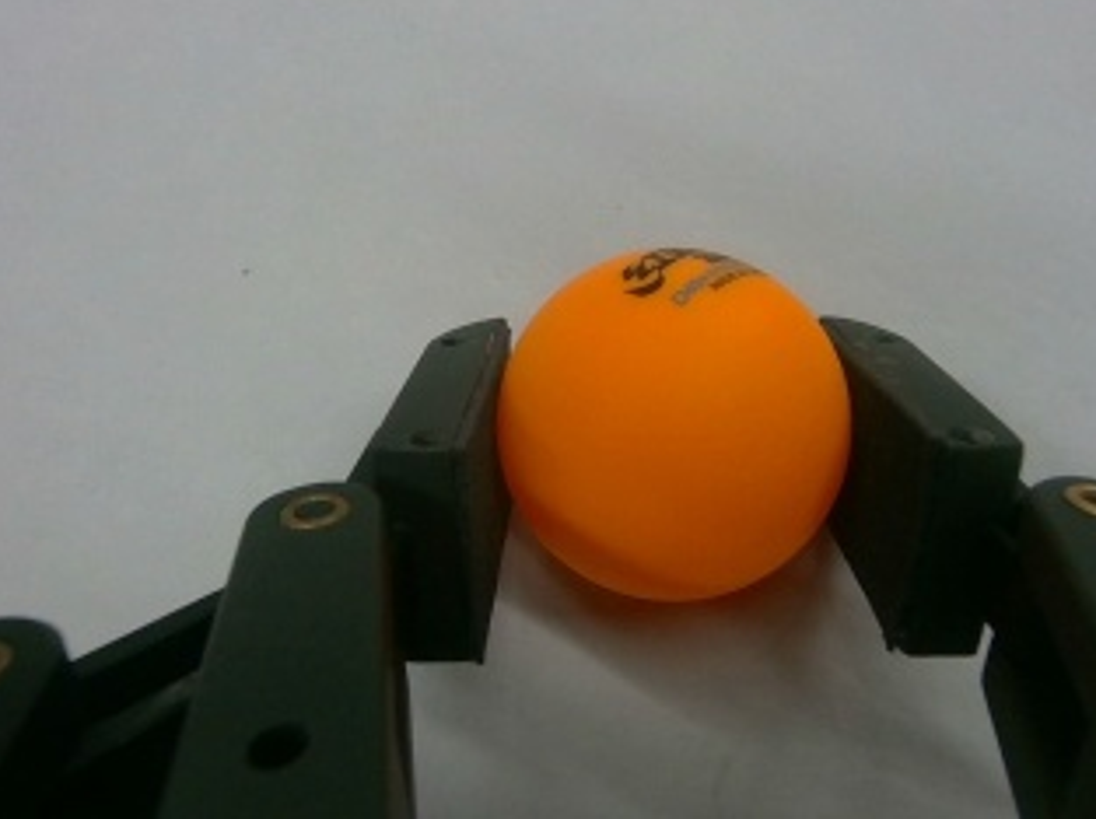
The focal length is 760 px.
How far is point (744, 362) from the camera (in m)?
0.08
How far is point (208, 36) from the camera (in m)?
0.15
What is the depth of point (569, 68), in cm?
14.2
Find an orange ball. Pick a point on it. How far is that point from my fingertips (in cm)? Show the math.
Where the fingertips would meet: at (668, 442), depth ≈ 11.2 cm
Orange ball: at (674, 418), depth ≈ 7.7 cm
Ahead = object depth − fingertip depth = 7.7 − 11.2 = -3.5 cm
Right of the fingertips ≈ -0.2 cm
Down from the fingertips ≈ -0.5 cm
Straight-line distance = √(ahead² + right² + down²) = √((-3.5)² + (-0.2)² + (-0.5)²) = 3.5 cm
